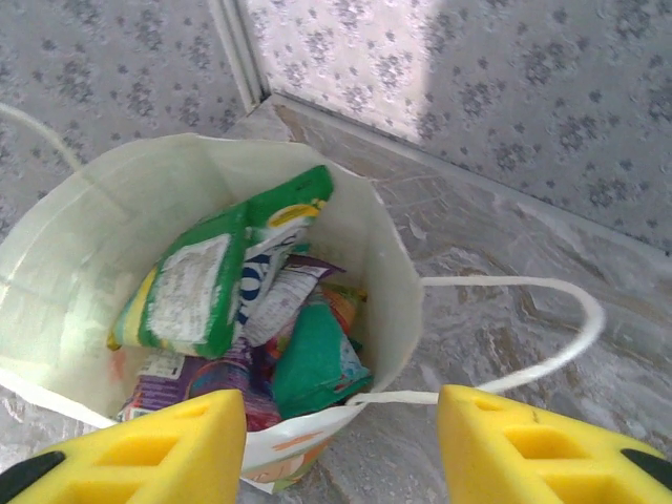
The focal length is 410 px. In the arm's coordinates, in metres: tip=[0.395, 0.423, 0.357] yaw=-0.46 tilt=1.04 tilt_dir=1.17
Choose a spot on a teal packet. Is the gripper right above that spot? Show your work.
Teal packet: pixel (315, 362)
Spot straight below the gripper: (382, 497)
Offset right in the image ≈ -0.037 m
Offset up in the image ≈ 0.074 m
Image right, in the arm's axes = (cos(yaw), sin(yaw)) = (cos(-0.46), sin(-0.46)) = (0.896, -0.444)
Image up, in the arm's axes = (-sin(yaw), cos(yaw)) = (0.444, 0.896)
Move = offset right · image right + offset up · image up = -0.037 · (0.896, -0.444) + 0.074 · (0.444, 0.896) = (0.000, 0.083) m
New position = tip + move = (0.395, 0.423) + (0.000, 0.083) = (0.395, 0.506) m
Distance to move = √(0.000² + 0.083²) = 0.083 m
Lined up (within 0.02 m)? 0.083 ≥ 0.02, so no
